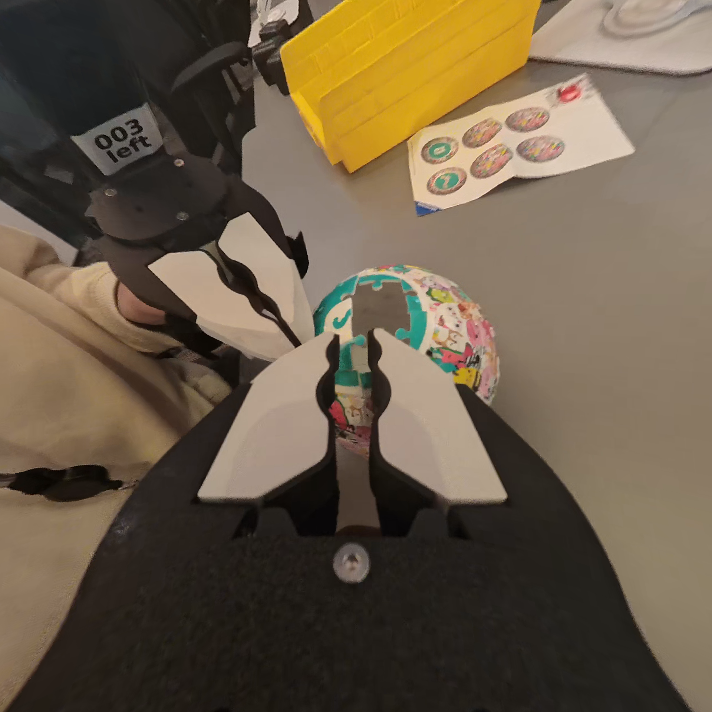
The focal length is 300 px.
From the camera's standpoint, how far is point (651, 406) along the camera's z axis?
0.668 ft

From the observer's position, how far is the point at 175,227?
0.159m

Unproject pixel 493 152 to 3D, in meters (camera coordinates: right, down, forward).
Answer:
(0.157, -0.234, 0.343)

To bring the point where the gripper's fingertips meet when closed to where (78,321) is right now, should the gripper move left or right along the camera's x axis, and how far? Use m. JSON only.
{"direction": "left", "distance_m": 0.242}

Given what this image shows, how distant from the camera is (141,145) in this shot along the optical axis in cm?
16.3

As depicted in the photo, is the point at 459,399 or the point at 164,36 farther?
the point at 164,36

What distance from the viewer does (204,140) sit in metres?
1.018

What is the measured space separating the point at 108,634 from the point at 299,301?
0.439 ft

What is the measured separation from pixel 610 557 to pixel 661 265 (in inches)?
8.69

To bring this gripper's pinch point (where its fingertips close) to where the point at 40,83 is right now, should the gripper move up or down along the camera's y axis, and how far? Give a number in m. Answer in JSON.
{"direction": "up", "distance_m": 0.094}

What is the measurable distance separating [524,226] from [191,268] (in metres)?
0.300

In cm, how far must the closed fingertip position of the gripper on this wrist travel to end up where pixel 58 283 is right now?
32.8

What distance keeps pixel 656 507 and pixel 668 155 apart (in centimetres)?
30.8

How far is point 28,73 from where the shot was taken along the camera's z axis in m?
0.109

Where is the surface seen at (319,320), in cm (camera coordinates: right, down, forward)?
(-2.0, -2.0, 16.8)

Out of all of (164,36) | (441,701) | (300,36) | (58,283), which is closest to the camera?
(441,701)

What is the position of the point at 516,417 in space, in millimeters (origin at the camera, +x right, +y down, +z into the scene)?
(123, 47, 229)

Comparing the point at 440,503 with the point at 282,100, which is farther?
the point at 282,100

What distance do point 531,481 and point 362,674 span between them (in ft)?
0.160

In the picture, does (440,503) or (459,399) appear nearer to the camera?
(440,503)

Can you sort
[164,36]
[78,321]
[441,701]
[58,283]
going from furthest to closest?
[164,36] > [58,283] > [78,321] > [441,701]

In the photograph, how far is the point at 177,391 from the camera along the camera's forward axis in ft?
1.080

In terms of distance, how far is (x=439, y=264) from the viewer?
1.023 ft

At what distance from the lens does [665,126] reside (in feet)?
0.938

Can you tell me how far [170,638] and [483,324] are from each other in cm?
16.6

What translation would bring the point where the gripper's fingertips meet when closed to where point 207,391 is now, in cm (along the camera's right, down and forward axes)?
(-19.4, 5.6, 24.8)

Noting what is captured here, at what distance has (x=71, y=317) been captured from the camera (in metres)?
0.259
